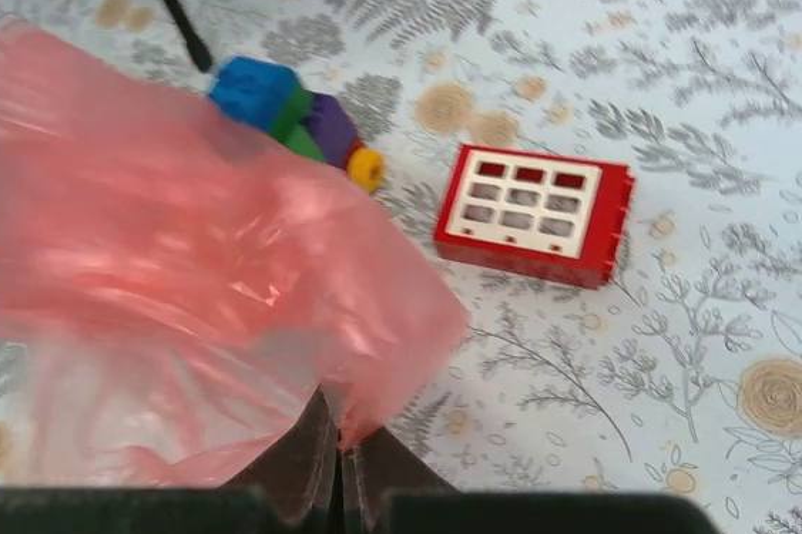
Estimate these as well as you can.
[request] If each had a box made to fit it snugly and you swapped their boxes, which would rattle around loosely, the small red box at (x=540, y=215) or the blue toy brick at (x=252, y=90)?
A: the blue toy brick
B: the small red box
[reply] A: the blue toy brick
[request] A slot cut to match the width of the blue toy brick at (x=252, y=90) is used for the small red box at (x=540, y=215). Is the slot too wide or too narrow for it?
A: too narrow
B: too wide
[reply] A: too narrow
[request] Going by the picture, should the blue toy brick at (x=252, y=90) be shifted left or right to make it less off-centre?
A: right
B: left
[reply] A: right
